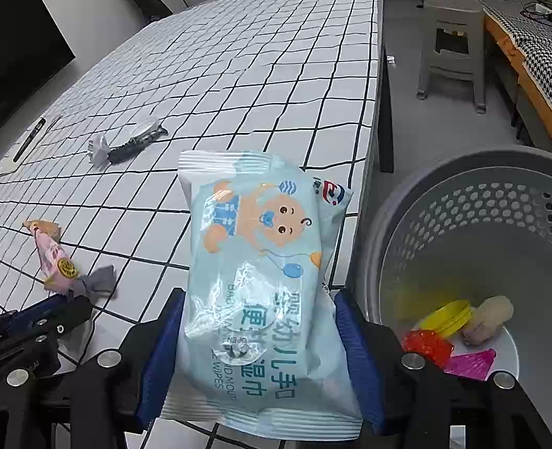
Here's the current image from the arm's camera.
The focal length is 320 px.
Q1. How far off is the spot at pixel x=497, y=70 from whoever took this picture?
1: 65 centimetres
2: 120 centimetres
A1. 2

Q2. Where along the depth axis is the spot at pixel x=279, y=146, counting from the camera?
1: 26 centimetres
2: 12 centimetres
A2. 1

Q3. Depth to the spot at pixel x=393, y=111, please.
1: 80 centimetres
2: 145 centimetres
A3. 2

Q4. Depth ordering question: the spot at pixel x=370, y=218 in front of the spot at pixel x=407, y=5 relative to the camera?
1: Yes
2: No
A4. 1

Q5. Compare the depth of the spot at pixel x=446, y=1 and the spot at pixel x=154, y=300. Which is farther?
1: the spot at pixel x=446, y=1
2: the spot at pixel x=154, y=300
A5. 1

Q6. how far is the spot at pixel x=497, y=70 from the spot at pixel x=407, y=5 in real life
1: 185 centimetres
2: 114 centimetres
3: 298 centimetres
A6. 1

